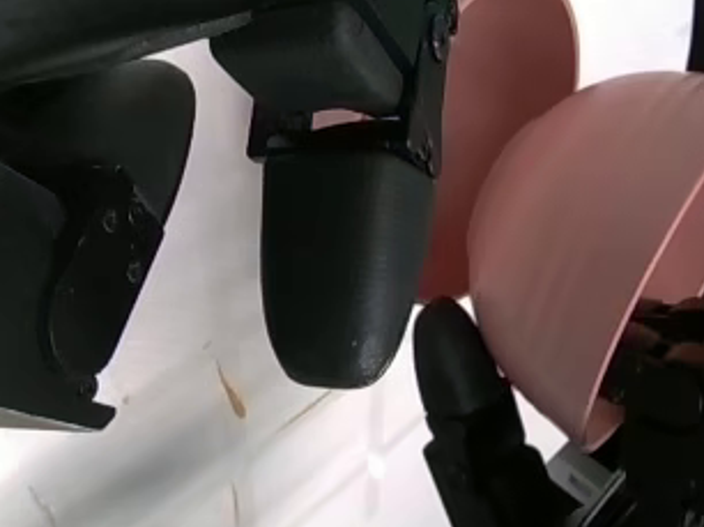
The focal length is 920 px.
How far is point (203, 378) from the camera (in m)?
0.386
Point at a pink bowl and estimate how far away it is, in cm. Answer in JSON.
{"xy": [613, 203], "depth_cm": 23.2}
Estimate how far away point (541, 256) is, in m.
0.244
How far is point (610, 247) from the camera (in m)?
0.228
